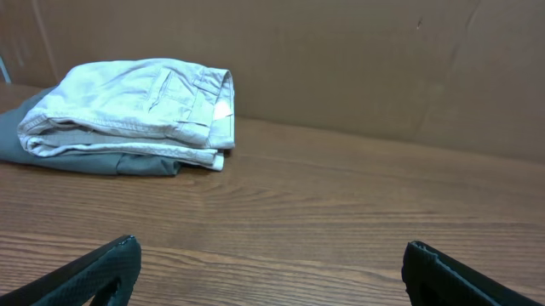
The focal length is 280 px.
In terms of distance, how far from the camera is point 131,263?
90mm

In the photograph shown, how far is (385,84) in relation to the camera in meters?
0.59

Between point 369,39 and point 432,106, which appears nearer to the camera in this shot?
point 369,39

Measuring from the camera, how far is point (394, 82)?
592 millimetres

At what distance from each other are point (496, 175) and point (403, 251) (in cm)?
39.7

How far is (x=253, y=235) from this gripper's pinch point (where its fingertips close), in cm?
24.0

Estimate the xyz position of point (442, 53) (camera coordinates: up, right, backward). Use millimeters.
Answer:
(205, 346, -561)

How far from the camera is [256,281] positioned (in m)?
0.27

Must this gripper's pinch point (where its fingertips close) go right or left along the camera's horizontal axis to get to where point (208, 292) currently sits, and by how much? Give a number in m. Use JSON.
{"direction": "left", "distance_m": 0.060}

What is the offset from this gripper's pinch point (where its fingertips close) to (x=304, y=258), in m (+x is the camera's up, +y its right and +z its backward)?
(-0.084, 0.035, -0.214)

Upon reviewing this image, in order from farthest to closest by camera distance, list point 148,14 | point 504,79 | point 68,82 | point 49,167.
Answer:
point 504,79
point 148,14
point 68,82
point 49,167

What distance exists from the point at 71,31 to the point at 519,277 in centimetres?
82.4

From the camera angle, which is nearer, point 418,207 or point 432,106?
point 418,207

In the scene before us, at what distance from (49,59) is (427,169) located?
2.626 ft

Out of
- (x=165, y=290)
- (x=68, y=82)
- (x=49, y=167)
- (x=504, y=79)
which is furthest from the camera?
(x=504, y=79)

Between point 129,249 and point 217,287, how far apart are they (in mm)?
198

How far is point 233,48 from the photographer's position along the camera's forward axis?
552 mm

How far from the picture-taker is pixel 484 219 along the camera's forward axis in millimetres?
433

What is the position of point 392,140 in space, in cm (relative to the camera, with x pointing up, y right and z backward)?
(3.1, 28.0, -65.2)

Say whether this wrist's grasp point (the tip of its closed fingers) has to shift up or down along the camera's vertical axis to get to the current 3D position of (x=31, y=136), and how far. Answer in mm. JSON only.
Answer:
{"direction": "up", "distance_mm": 56}

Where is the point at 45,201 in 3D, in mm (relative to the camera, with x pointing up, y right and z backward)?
(-56, -264, -316)

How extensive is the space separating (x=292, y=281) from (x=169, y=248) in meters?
0.13

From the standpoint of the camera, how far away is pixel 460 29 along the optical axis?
1.762 feet

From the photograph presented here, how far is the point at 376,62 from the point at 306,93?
6.17 inches

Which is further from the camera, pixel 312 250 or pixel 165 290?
pixel 312 250

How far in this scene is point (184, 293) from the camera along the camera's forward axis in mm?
251

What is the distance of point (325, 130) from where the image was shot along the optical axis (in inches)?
25.09
